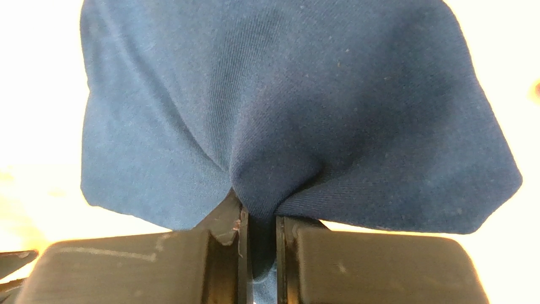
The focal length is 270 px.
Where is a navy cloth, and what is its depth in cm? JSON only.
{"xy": [334, 69], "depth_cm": 11.6}
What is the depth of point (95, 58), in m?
0.189
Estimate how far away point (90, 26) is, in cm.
17.9
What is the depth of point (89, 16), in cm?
17.6
